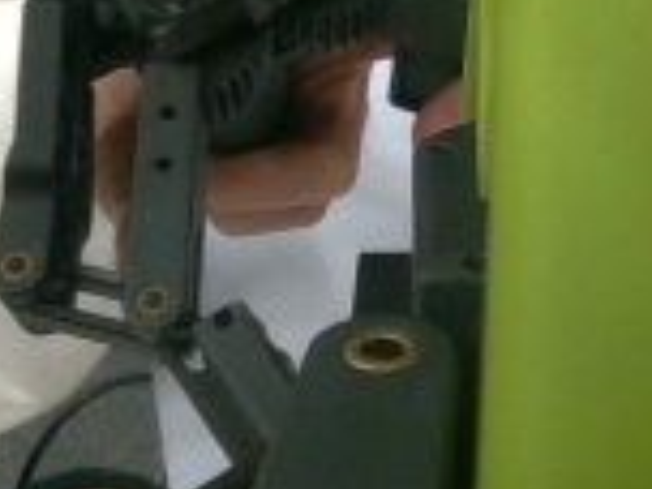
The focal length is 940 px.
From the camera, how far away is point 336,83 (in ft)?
0.74

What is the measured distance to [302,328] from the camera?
1.185 feet

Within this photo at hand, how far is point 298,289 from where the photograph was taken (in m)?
0.38

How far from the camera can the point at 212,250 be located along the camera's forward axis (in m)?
0.41

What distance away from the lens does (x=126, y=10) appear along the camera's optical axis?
0.17 meters

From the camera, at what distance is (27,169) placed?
163 mm

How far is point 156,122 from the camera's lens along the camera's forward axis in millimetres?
162

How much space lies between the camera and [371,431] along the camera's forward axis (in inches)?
2.78

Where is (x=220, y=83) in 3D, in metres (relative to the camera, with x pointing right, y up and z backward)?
(-0.020, 0.031, -0.179)

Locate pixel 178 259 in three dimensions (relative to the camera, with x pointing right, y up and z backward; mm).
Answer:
(-23, -2, -154)

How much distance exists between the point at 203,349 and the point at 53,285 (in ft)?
0.09

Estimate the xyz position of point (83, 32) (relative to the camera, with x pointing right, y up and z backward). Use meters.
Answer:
(-0.044, 0.039, -0.172)

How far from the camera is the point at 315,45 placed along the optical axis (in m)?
0.19

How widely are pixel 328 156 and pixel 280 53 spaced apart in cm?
4.5
